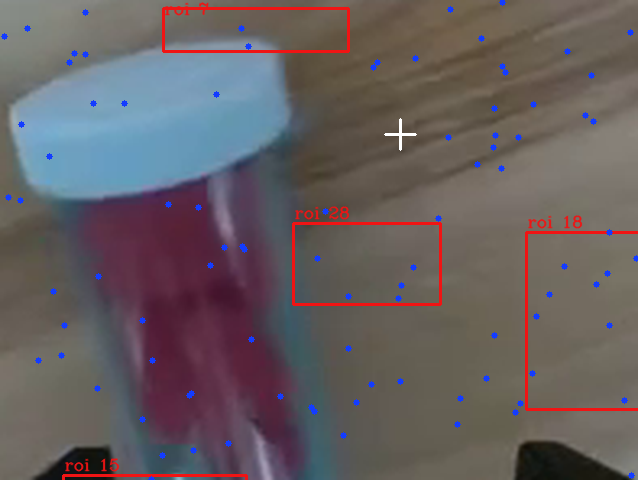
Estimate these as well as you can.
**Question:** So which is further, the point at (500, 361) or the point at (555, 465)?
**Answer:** the point at (500, 361)

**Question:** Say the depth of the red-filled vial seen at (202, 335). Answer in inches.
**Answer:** 4.3 in

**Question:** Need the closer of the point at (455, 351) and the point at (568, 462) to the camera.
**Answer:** the point at (568, 462)

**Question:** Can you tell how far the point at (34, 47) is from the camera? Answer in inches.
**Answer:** 4.5 in

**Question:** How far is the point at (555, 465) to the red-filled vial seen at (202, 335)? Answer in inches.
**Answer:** 1.5 in

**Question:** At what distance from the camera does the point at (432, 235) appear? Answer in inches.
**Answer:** 4.9 in

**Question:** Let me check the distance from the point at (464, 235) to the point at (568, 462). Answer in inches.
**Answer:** 1.3 in

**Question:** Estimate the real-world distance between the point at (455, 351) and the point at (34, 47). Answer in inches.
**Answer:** 2.4 in

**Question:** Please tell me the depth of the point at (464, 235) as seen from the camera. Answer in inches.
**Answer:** 4.9 in

